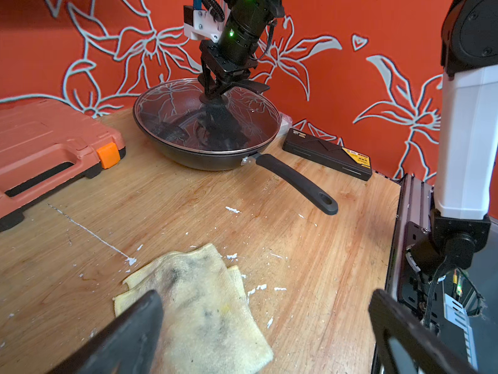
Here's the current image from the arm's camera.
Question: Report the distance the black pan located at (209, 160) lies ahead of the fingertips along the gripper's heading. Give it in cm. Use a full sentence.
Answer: The black pan located at (209, 160) lies ahead of the gripper tips, along the gripper axis, by 30.5cm.

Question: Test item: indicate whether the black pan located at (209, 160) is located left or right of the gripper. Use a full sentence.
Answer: In the photo, the black pan located at (209, 160) is found to the left of the gripper.

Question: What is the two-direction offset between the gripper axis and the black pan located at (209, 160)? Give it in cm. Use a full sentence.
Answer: To center the black pan located at (209, 160) on the tool axis, the gripper moves 10.6cm left and 5.8cm down.

